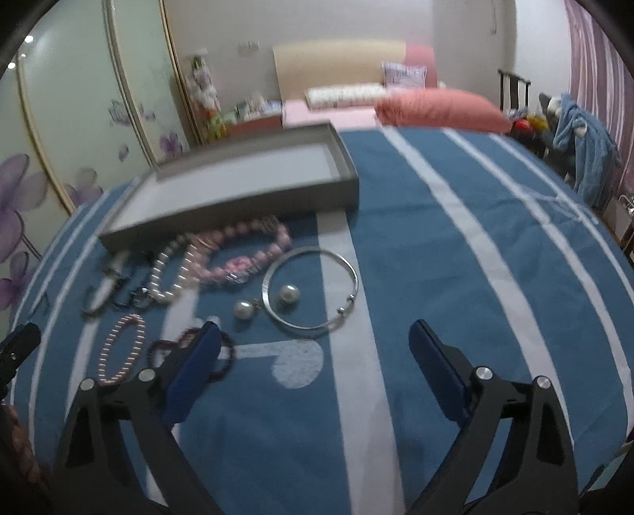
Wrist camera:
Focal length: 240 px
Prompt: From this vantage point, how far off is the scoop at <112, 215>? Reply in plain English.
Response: I don't see the scoop anywhere in the frame.

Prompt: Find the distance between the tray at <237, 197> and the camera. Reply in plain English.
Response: Depth: 20.8 cm.

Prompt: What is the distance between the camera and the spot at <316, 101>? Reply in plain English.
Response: The spot at <316, 101> sits about 152.9 cm away.

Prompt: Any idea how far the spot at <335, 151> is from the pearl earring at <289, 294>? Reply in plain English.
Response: My estimate is 23.9 cm.

